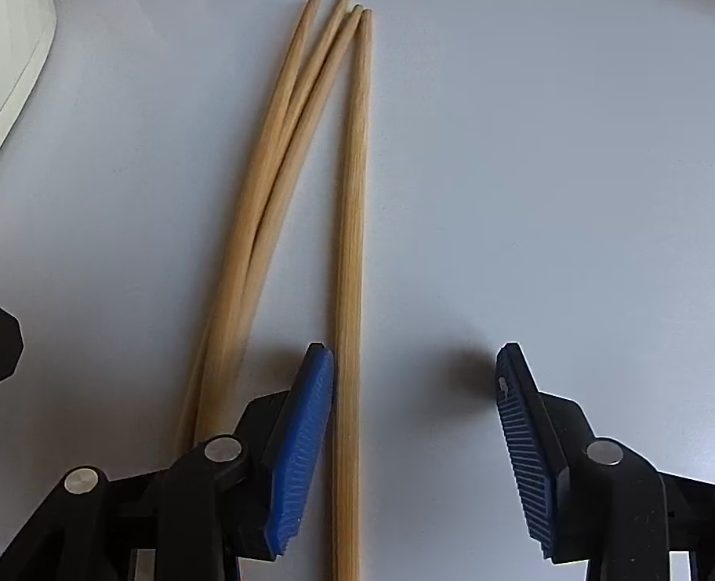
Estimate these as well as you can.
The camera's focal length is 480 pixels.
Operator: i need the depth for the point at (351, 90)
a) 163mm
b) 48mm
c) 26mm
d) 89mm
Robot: a
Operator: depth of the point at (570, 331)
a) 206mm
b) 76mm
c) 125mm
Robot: c
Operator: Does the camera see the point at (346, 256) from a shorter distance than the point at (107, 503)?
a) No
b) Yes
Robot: a
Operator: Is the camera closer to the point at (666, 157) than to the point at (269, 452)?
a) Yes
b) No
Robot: b
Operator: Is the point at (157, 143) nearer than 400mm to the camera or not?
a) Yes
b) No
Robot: a
